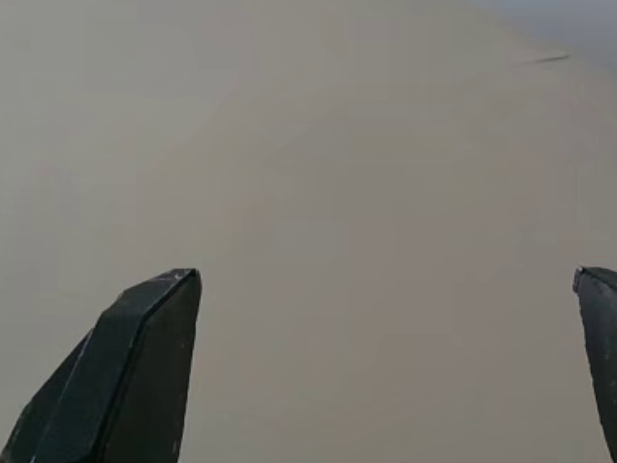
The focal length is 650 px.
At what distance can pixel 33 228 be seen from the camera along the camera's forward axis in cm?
31.0

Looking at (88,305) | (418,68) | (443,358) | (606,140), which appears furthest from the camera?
(418,68)

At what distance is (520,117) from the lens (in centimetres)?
38.8

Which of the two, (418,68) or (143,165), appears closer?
(143,165)

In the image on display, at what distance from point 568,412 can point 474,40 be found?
412 mm

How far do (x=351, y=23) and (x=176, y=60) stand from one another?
6.41 inches

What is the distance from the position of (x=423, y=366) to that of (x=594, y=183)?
0.522 feet

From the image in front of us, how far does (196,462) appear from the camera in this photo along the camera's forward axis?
0.18 metres

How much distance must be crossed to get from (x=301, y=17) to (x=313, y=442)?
1.654 ft

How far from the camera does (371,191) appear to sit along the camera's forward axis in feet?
1.04

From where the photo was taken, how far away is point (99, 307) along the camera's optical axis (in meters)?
0.25

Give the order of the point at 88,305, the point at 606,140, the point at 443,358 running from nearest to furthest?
1. the point at 443,358
2. the point at 88,305
3. the point at 606,140

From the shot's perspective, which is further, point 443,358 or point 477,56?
point 477,56

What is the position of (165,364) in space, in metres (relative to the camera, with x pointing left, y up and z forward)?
(0.023, -0.021, 0.102)

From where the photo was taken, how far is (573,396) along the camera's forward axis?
0.627ft

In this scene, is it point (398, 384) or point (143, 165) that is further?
point (143, 165)

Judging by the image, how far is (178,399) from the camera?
107mm

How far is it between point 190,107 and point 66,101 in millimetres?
98

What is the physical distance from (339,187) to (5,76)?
1.118 ft

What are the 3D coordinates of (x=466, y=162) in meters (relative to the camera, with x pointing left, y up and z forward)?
(-0.083, 0.036, 0.340)

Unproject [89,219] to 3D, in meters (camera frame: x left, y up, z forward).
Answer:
(0.104, 0.005, 0.313)

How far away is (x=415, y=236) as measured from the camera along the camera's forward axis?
278 millimetres

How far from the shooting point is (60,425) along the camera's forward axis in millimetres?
80
